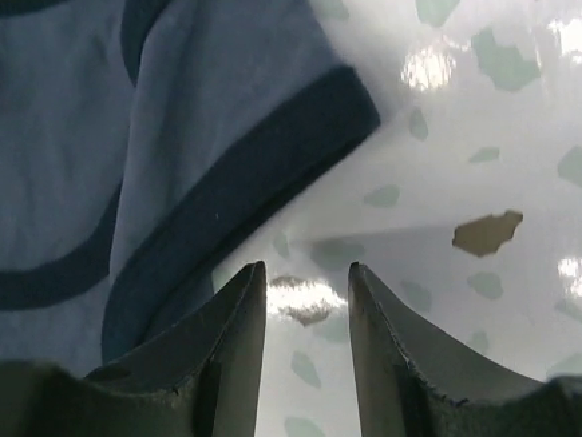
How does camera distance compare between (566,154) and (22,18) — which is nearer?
(566,154)

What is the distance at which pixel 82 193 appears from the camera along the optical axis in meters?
0.189

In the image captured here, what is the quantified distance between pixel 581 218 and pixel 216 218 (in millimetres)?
100

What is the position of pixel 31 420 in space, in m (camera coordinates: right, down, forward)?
(-0.016, 0.013, 0.034)

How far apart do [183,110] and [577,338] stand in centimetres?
12.7

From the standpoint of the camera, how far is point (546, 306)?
143mm

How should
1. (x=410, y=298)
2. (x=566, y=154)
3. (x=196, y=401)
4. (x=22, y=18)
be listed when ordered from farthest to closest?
(x=22, y=18)
(x=410, y=298)
(x=566, y=154)
(x=196, y=401)

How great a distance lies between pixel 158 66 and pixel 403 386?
112 mm

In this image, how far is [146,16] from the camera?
143 millimetres

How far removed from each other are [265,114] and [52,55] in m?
0.089

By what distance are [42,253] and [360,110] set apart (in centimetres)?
13.9

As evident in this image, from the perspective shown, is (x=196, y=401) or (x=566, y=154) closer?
(x=196, y=401)

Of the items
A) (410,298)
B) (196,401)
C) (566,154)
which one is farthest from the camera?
(410,298)

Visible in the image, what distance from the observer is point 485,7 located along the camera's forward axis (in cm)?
13.1

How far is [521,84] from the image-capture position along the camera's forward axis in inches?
5.21

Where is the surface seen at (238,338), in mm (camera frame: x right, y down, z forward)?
(-9, 22, 95)

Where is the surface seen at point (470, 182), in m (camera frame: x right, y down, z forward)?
(0.049, -0.010, 0.143)

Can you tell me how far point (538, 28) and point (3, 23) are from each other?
0.562ft

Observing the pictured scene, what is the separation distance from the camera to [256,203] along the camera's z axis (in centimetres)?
14.8

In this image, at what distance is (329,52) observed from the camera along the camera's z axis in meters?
0.132

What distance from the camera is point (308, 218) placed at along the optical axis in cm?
16.2

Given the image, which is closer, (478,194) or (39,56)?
(478,194)

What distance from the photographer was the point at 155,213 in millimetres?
160
